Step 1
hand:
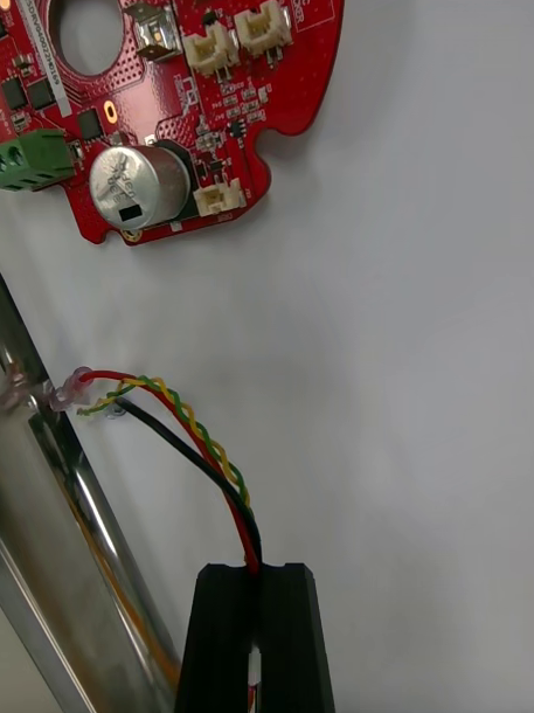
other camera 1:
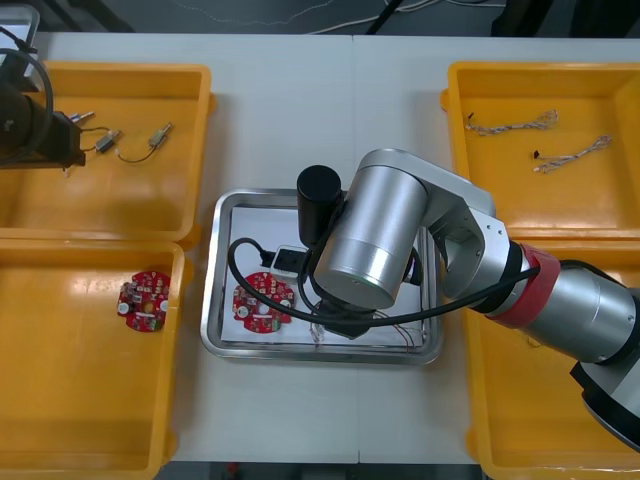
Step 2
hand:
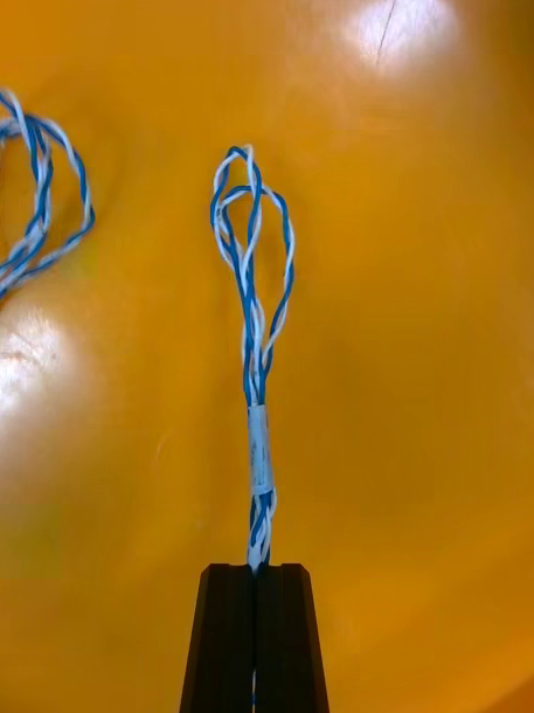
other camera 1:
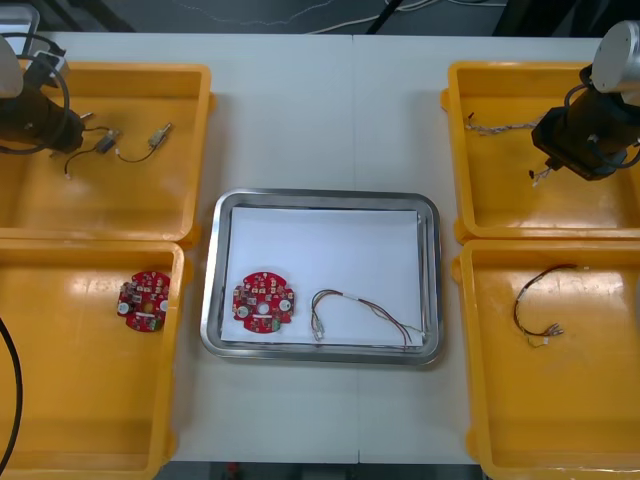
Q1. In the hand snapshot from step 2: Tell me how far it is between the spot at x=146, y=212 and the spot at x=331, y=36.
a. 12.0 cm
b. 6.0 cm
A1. b. 6.0 cm

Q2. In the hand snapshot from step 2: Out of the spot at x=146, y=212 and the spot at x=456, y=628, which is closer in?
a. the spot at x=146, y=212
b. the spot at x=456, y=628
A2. a. the spot at x=146, y=212

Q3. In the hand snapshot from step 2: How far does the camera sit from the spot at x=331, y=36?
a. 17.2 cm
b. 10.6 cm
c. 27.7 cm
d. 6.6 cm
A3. b. 10.6 cm

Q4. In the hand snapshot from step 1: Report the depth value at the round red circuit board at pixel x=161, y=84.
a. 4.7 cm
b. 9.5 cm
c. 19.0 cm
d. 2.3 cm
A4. b. 9.5 cm

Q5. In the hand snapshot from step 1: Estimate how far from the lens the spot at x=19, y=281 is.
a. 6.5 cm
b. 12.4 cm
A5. b. 12.4 cm

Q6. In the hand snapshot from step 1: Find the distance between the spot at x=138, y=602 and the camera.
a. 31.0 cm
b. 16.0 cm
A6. b. 16.0 cm

